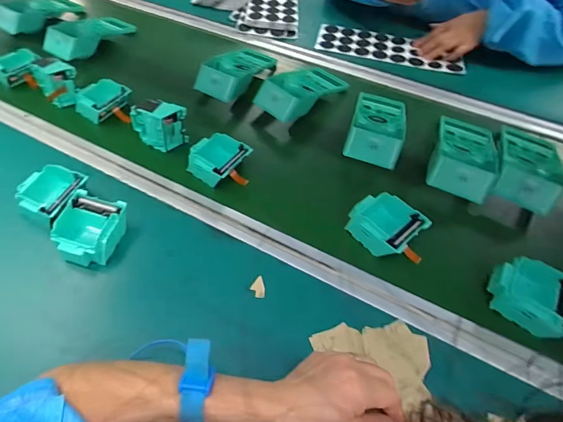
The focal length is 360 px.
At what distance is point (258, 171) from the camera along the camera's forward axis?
0.59 metres

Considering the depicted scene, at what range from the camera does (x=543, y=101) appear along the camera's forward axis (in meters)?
0.85

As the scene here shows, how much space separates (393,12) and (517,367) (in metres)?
0.76

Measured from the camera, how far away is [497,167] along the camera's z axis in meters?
0.55

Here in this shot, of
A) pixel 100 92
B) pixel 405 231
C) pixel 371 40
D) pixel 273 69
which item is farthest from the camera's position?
pixel 371 40

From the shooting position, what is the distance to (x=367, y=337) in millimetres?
437

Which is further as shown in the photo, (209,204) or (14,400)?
(209,204)

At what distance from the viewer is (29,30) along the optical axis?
668 millimetres

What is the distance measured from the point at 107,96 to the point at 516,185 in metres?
0.64

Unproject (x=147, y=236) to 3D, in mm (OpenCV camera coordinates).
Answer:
(-180, 33, 469)

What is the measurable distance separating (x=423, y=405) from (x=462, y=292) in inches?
7.02

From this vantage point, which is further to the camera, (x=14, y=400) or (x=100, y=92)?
(x=100, y=92)

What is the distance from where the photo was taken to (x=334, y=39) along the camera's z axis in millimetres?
796

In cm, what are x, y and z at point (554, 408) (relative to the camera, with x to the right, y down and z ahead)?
(26.1, 18.9, 42.1)

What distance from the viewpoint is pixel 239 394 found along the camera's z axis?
330mm

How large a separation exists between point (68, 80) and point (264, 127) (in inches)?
13.57

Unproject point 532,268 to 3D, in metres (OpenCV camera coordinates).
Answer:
(0.280, 0.061, 0.469)

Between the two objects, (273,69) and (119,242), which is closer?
(119,242)

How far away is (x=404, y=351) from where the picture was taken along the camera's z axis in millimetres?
432

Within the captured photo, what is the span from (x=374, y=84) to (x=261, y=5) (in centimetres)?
34.0

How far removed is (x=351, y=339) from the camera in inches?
17.03

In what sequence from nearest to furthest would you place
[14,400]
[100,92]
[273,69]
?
[14,400], [100,92], [273,69]

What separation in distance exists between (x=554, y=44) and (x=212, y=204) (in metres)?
0.70
